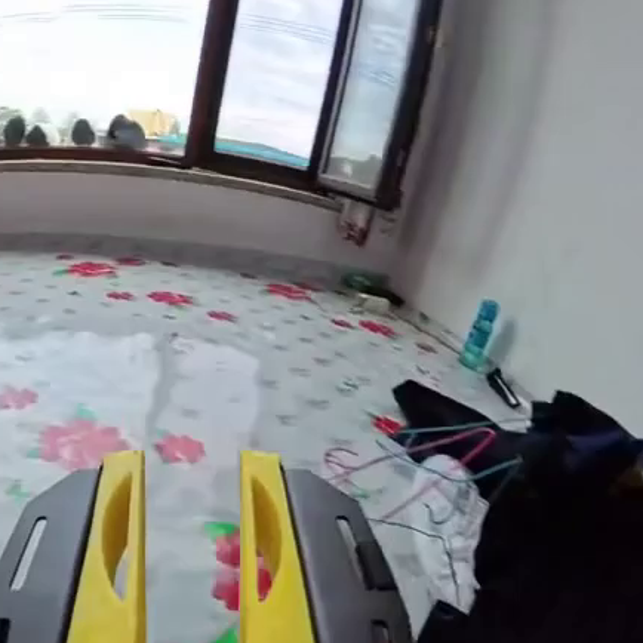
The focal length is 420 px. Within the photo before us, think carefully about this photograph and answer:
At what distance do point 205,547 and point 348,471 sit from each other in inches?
13.89

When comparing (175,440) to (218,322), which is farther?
(218,322)

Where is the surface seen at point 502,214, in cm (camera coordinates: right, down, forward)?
(79.2, -48.8, 181.9)

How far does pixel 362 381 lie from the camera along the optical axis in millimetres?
1209

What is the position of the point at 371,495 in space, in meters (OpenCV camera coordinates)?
(0.103, 0.303, 0.729)

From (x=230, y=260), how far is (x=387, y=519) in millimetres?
1723

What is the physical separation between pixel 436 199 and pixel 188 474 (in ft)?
6.592

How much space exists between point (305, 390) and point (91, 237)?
146.7 centimetres

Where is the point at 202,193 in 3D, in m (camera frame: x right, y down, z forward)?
(-0.538, -0.650, 2.031)

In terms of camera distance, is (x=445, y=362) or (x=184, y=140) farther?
(x=184, y=140)

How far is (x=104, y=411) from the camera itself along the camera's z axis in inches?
27.57

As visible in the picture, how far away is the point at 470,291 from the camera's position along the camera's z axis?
1969 mm

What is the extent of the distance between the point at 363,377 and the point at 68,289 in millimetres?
1006

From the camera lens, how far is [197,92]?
2144 millimetres

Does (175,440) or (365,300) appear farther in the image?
(365,300)

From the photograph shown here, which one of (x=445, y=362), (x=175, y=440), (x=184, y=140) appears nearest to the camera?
(x=175, y=440)

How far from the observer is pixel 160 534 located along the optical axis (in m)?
0.483

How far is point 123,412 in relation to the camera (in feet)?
2.346

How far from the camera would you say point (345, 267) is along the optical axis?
2.487 metres

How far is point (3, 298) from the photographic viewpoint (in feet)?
3.556

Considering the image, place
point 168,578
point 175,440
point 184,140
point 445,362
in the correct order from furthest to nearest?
point 184,140
point 445,362
point 175,440
point 168,578

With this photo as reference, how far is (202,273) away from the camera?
1817 millimetres

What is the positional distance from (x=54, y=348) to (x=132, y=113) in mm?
1714
